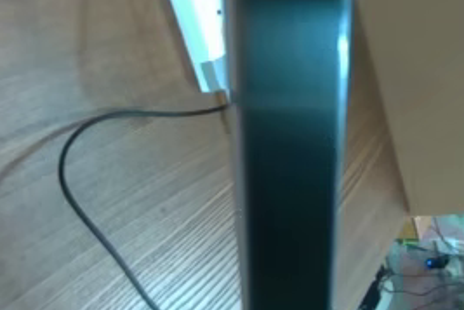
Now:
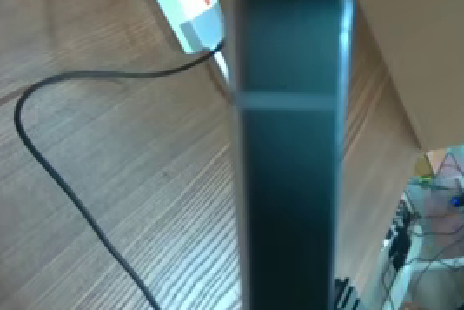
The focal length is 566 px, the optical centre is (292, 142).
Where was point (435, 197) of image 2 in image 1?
[410, 256]
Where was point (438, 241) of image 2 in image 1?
[408, 300]
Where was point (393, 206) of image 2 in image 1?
[376, 266]
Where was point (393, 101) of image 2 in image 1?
[390, 162]
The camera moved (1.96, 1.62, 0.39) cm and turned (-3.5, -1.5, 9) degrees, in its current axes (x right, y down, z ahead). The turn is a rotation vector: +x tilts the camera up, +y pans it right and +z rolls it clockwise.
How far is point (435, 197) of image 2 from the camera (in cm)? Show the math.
In image 1: (410, 256)
Lens distortion: small
Without the rotation = (410, 256) rotated by (3.5, 1.5, -9) degrees = (438, 200)
Parallax in x = 438 - 435 = 3 px, too small to triangulate
Estimated depth ≈ 279.0 cm
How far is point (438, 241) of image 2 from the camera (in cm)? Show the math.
In image 1: (408, 300)
Lens distortion: small
Without the rotation = (408, 300) rotated by (3.5, 1.5, -9) degrees = (442, 243)
Parallax in x = 442 - 438 = 4 px, too small to triangulate
Estimated depth ≈ 272.1 cm
